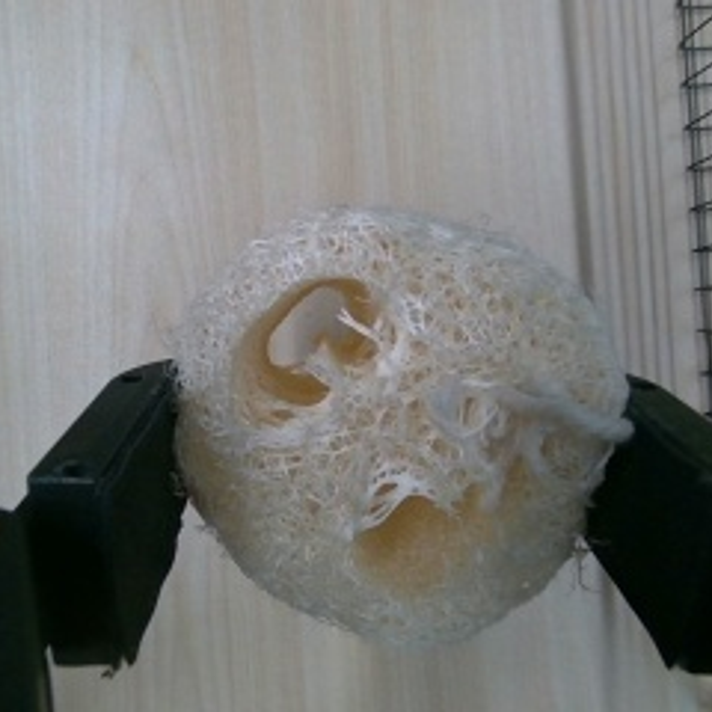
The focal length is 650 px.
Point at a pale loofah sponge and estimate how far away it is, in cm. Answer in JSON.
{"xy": [404, 393], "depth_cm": 6.7}
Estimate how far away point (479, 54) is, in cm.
21.0
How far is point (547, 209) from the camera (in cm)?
21.0
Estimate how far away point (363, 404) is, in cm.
6.9
